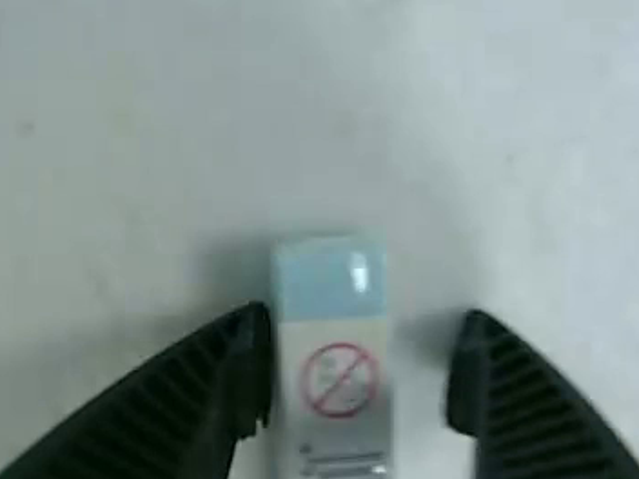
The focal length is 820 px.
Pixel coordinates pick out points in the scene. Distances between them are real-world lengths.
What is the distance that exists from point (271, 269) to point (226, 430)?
0.03 metres

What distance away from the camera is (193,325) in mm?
133

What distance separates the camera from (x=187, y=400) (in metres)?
0.10

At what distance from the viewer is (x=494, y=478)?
3.69 inches

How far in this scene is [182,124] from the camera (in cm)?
12.3

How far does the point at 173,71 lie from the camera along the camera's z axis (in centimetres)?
12.1

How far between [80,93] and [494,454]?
0.08 m

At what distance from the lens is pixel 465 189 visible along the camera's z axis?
0.13m

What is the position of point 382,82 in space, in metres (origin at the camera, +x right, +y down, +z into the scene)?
(0.010, -0.024, 0.124)

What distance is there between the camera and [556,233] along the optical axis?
13.1 centimetres

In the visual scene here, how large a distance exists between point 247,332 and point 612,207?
0.200 ft

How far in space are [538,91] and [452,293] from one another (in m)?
0.04

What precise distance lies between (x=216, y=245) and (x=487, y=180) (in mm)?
44

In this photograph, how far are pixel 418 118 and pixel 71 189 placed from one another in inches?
2.13

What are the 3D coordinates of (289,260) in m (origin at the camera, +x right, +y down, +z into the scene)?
(-0.005, 0.003, 0.123)

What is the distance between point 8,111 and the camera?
0.397ft

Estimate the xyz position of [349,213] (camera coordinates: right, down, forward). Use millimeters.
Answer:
(5, -4, 129)

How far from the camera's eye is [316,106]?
124 millimetres
